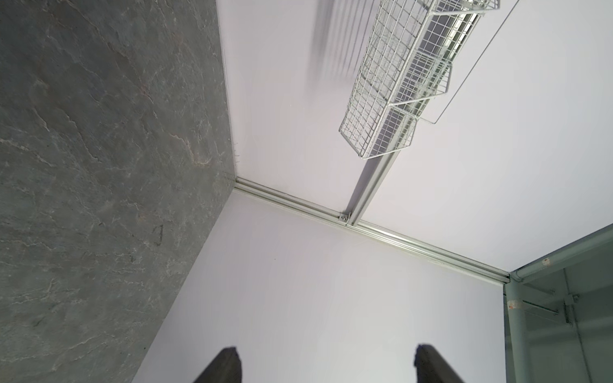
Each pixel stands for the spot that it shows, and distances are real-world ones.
As the crow flies, the spot at pixel (350,340) to the spot at pixel (68,79) is 744 millimetres.
From the camera's viewpoint, the closer of the spot at pixel (350,340) and the spot at pixel (68,79) is the spot at pixel (68,79).
The distance separating the spot at pixel (164,261) and the spot at pixel (25,149) is roughly 347 millimetres.
Of the spot at pixel (512,247) and the spot at pixel (183,336), the more distant from the viewpoint is the spot at pixel (512,247).
The distance between the lens and the spot at pixel (53,226) is 300 millimetres.
Of the spot at pixel (164,261) and the spot at pixel (25,149), the one in front from the camera's view is the spot at pixel (25,149).
